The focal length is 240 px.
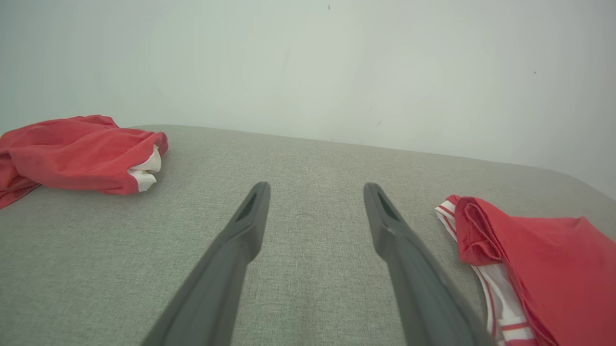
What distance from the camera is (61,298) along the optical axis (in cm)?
16.8

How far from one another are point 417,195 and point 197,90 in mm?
558

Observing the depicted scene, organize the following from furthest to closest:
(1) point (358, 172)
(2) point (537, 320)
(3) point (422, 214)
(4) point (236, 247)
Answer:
(1) point (358, 172) → (3) point (422, 214) → (2) point (537, 320) → (4) point (236, 247)

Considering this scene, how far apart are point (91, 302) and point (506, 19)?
2.844 feet

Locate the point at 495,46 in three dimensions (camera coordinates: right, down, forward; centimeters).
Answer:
(46.5, -29.8, 57.0)

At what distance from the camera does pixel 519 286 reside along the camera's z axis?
18.8cm

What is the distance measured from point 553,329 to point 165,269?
307mm

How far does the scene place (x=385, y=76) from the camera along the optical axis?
23.41 inches

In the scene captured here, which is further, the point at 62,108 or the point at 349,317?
the point at 62,108

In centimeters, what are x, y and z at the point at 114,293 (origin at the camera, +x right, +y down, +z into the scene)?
(-15.1, 9.9, 17.6)

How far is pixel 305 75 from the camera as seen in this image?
1.918 feet

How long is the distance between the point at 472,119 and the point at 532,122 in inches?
7.67

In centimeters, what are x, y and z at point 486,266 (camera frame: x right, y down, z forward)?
(17.3, 9.8, 22.5)

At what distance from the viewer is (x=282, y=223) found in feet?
0.810

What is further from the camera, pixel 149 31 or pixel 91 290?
pixel 149 31

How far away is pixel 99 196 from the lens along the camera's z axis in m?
0.256

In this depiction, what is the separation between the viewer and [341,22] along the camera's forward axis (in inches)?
20.92

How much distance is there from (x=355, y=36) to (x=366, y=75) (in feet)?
0.309

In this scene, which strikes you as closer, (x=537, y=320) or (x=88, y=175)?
(x=537, y=320)

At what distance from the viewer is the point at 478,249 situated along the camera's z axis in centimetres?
21.8

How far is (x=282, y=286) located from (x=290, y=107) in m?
0.499

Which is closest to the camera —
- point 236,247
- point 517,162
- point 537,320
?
point 236,247

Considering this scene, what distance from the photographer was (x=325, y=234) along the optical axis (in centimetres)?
24.1
